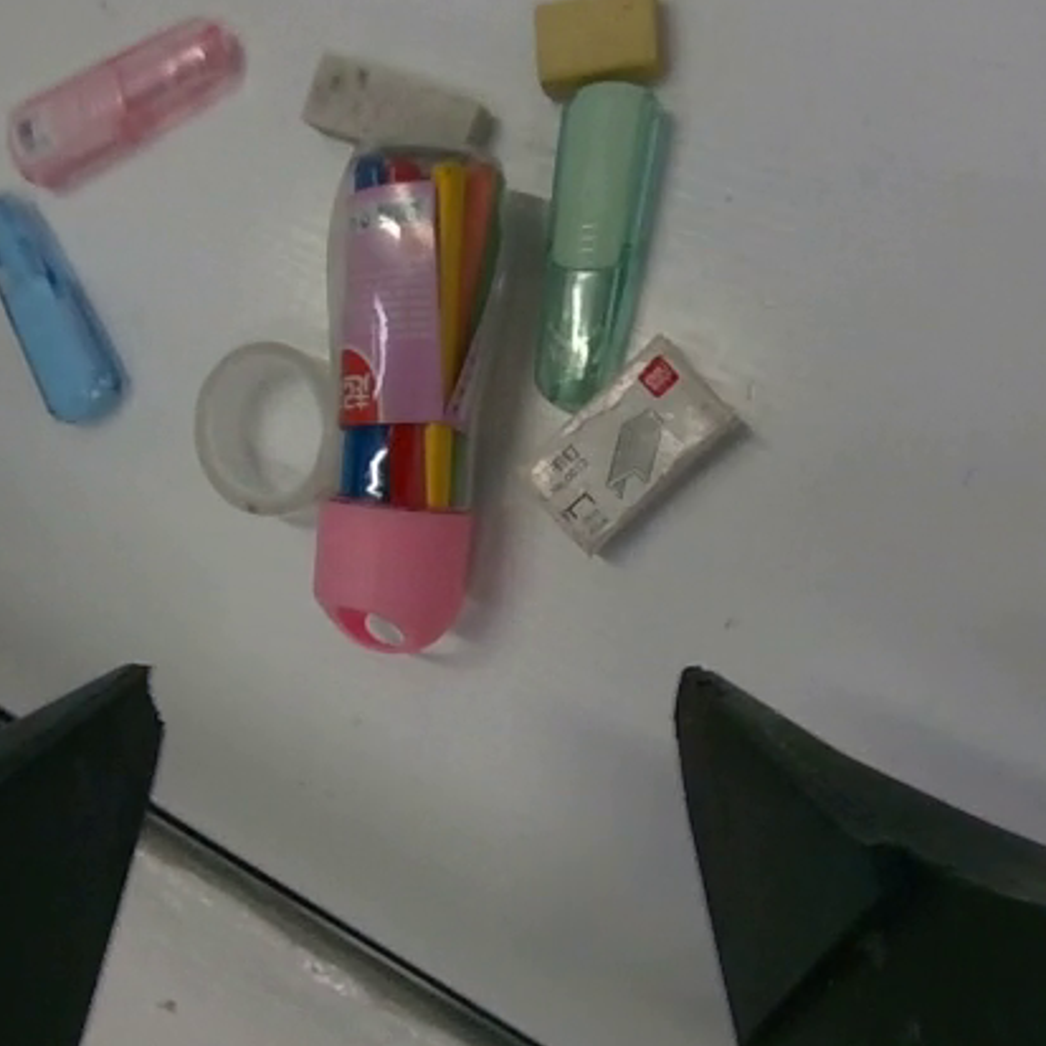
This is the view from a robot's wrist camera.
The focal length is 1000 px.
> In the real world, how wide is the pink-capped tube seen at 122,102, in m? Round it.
0.03m
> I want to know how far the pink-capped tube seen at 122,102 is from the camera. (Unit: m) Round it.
0.31m
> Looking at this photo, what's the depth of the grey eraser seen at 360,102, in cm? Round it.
29cm
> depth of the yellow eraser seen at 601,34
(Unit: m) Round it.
0.26m
